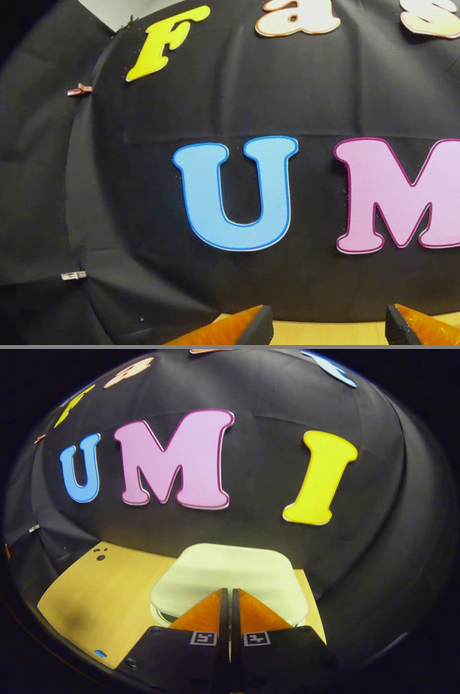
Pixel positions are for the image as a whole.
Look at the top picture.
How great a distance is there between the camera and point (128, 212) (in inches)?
28.64

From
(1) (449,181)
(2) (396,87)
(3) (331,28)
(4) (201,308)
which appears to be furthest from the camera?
(4) (201,308)

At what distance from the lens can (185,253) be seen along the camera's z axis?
26.61 inches

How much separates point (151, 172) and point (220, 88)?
12.60 inches

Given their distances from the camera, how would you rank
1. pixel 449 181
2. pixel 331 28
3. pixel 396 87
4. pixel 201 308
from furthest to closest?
pixel 201 308, pixel 331 28, pixel 396 87, pixel 449 181

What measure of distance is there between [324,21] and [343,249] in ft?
2.351

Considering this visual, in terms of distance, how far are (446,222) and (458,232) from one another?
0.164 ft

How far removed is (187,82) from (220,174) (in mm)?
335

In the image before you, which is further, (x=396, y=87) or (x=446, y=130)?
(x=396, y=87)

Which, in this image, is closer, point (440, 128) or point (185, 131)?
point (440, 128)

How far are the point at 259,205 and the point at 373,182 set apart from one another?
27.0 centimetres

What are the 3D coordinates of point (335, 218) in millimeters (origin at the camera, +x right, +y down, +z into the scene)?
(235, 117, 507)

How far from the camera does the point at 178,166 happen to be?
65.6 cm

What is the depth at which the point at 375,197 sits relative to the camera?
460 millimetres

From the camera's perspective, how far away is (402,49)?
45.4cm

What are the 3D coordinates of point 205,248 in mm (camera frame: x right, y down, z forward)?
(-80, 231, 653)

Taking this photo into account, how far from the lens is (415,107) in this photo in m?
0.430

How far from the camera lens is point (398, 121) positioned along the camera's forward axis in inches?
17.55

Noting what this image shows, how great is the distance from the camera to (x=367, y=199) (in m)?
0.468

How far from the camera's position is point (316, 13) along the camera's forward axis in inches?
22.30

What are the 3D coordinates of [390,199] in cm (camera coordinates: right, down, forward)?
(34.5, 6.4, 44.6)

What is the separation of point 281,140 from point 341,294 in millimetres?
477

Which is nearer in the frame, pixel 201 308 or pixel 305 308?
pixel 305 308
